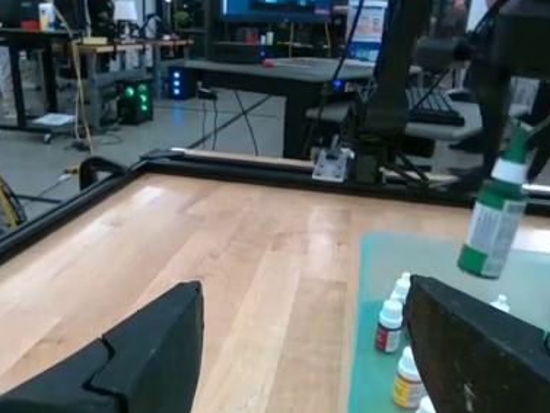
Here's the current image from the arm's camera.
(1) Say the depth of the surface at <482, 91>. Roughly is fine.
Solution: approx. 361 mm
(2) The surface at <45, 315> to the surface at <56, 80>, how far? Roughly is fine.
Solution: approx. 4461 mm
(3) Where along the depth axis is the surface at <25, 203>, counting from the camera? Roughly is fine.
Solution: approx. 2889 mm
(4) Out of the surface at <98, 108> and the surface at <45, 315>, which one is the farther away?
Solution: the surface at <98, 108>
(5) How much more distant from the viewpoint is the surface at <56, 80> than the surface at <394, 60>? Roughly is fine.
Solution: approx. 3637 mm
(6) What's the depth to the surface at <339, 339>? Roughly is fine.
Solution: approx. 400 mm
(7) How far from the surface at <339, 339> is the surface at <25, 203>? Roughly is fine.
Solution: approx. 2971 mm
